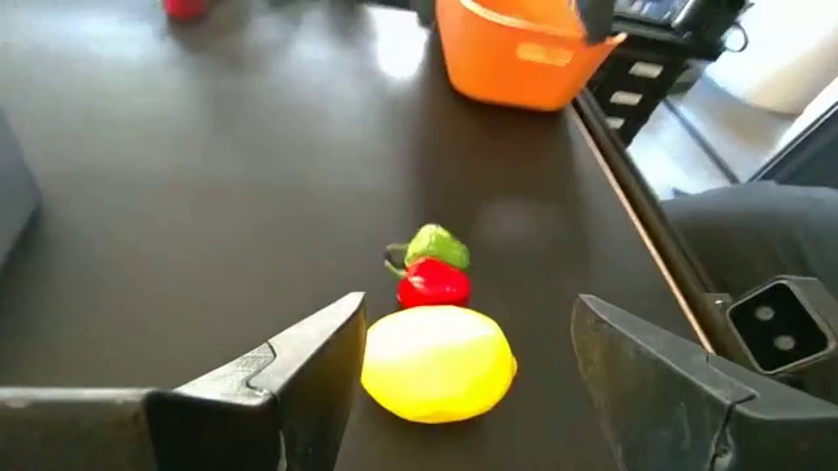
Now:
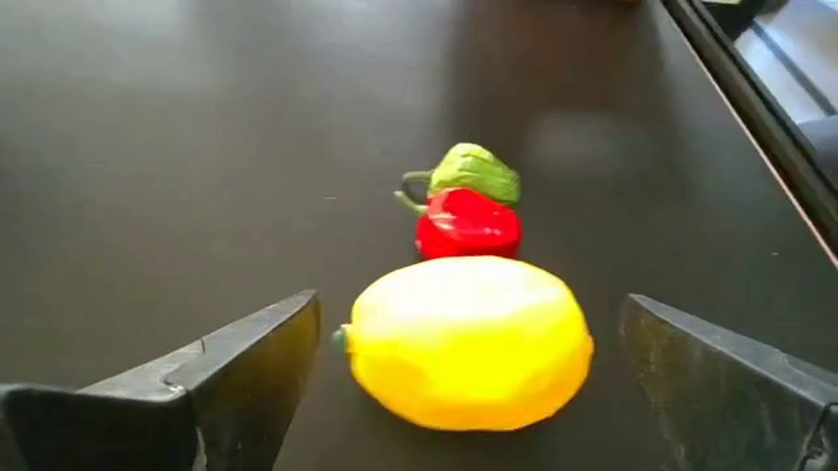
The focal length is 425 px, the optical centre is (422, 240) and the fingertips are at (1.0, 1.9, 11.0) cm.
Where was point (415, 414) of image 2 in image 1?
[400, 409]
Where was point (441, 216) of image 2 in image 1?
[416, 279]
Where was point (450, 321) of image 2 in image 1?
[426, 348]
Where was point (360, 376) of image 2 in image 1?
[365, 384]
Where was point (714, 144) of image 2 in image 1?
[607, 222]
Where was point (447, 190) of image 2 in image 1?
[420, 260]
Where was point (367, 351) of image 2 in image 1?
[370, 368]
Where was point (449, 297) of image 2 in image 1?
[425, 333]
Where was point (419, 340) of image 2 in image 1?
[406, 360]
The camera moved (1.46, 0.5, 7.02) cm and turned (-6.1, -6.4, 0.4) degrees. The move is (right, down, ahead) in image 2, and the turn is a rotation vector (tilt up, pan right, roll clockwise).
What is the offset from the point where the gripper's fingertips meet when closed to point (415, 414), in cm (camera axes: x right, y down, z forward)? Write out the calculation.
Same point in image 1: (400, 409)
Lens distortion: small
Without the rotation = (400, 409) rotated by (6.1, 6.4, -0.4) degrees = (448, 359)
Parallax in y = 359 - 414 = -55 px
Pixels from centre = 359 - 240 = 119 px
Depth = (focal length * move down - pixels from centre * move ahead) / parallax = (425 * 0.5 - 119 * 7.02) / (-55) = (212.5 - 835.38) / (-55) = -622.88 / (-55) = 11.3 cm
Right of the camera = (x - centre x) * depth / focal length = (415 - 422) * 11.3 / 425 = -0.2 cm
Down from the camera = (y - centre y) * depth / focal length = (414 - 240) * 11.3 / 425 = 4.6 cm
From the fingertips = (right, down, depth) - fingertips = (-0.2, 4.6, 11.3) - (1.0, 1.9, 11.0) = (-1.2, 2.7, 0.3) cm
Would the fingertips close on that exact spot? no
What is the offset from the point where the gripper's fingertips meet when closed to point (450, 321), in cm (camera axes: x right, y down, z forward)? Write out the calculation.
Same point in image 1: (426, 348)
Lens distortion: small
Without the rotation = (426, 348) rotated by (6.1, 6.4, -0.4) degrees = (474, 301)
Parallax in x = 474 - 450 = 24 px
Pixels from centre = 474 - 422 = 52 px
Depth = (focal length * move right - pixels from centre * move ahead) / parallax = (425 * 1.46 - 52 * 7.02) / 24 = (620.5 - 365.04) / 24 = 255.46 / 24 = 10.6 cm
Right of the camera = (x - centre x) * depth / focal length = (450 - 422) * 10.6 / 425 = 0.7 cm
Down from the camera = (y - centre y) * depth / focal length = (321 - 240) * 10.6 / 425 = 2.0 cm
From the fingertips = (right, down, depth) - fingertips = (0.7, 2.0, 10.6) - (1.0, 1.9, 11.0) = (-0.3, 0.1, -0.4) cm
Would the fingertips close on that exact spot? yes
